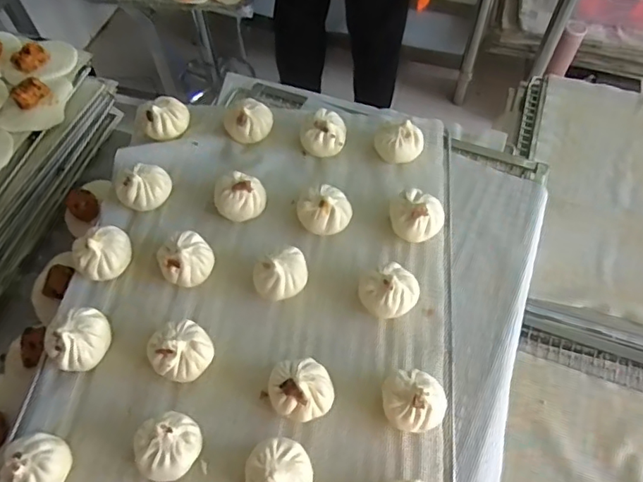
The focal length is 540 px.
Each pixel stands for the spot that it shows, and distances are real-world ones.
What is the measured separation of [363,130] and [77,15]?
5.611ft

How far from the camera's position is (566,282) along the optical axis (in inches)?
25.32

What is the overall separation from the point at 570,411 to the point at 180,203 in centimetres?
48.5

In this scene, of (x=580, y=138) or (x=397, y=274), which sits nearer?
(x=397, y=274)

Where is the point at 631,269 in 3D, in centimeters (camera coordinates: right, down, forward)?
(38.1, 3.5, 65.3)

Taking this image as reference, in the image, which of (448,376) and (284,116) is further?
(284,116)

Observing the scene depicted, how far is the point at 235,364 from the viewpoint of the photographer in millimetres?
521

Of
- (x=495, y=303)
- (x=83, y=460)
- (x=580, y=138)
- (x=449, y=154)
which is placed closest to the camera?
(x=83, y=460)

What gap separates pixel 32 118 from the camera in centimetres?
72.8

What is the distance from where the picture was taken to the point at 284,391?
1.533 ft

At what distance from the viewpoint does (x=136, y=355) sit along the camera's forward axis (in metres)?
0.523

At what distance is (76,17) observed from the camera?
6.354ft

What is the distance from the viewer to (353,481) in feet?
1.530

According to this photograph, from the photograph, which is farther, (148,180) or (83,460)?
(148,180)

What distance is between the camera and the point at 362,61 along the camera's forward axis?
4.804 feet

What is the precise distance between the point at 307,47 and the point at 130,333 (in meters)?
1.134

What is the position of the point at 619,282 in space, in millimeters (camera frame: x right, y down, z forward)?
(360, 50, 642)

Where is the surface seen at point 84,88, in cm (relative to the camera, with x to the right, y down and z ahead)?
(-34.1, -21.9, 77.9)

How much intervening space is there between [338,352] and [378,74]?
1.118 m

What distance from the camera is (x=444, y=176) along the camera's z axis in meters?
0.637

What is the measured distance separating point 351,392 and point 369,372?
0.026 m

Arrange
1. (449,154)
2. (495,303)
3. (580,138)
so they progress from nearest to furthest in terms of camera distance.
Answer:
(495,303)
(449,154)
(580,138)

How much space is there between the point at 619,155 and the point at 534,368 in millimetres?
354
